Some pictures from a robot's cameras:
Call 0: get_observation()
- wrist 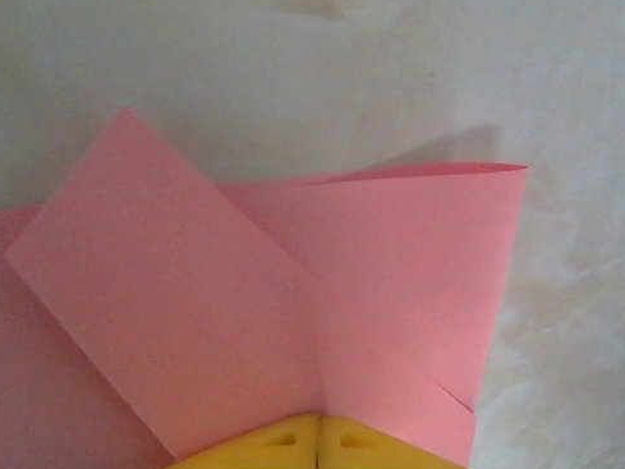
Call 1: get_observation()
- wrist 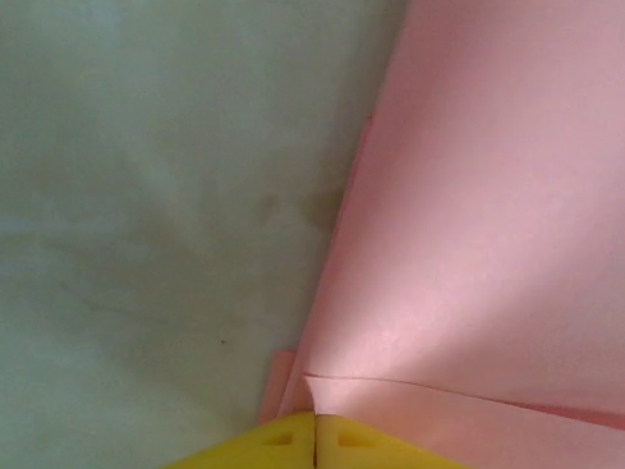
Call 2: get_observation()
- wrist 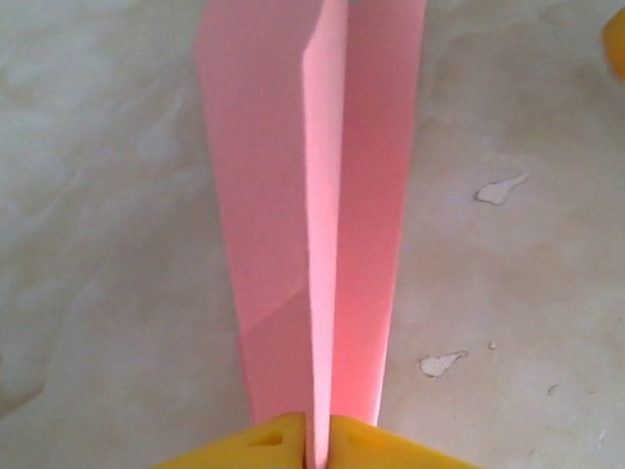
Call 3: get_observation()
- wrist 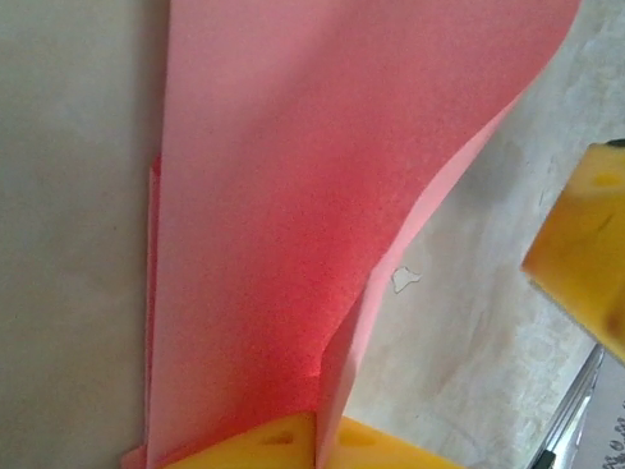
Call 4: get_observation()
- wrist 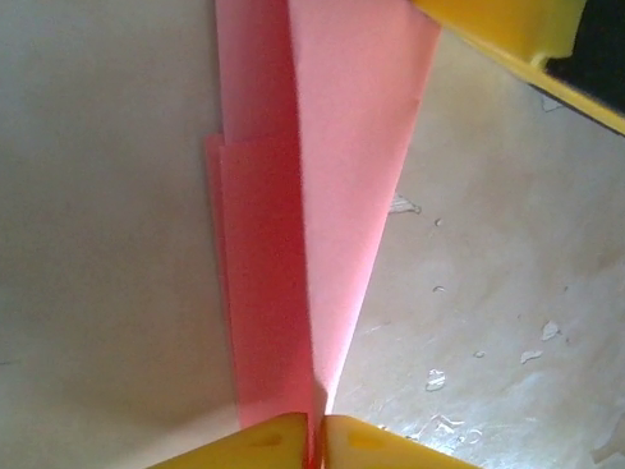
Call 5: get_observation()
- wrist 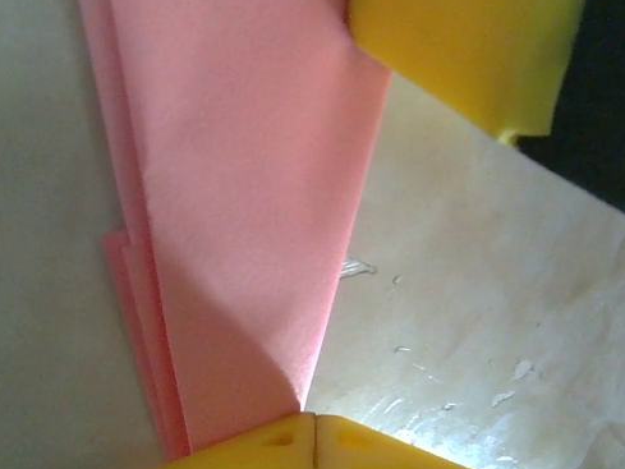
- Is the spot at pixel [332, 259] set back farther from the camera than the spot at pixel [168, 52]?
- Yep.
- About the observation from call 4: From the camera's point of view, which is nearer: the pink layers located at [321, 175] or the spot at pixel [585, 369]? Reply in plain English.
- The pink layers located at [321, 175], by the look of it.
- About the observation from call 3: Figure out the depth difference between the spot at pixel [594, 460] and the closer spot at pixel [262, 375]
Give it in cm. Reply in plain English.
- About 52.6cm.
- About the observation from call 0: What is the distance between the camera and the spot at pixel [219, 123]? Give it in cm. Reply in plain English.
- Depth: 6.5cm.
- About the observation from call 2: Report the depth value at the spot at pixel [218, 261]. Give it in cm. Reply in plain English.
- Roughly 14.2cm from the viewpoint.
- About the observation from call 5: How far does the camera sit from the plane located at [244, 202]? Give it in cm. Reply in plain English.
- About 7.6cm.
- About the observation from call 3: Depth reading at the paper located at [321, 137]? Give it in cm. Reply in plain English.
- Roughly 9.0cm from the viewpoint.
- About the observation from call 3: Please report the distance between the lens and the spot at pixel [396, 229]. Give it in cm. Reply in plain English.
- 10.8cm.
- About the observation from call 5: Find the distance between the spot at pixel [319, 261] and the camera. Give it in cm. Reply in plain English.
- Roughly 8.7cm.
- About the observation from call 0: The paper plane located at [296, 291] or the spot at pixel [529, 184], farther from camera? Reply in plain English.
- That would be the spot at pixel [529, 184].
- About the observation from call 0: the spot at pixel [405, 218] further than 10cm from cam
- Nope.
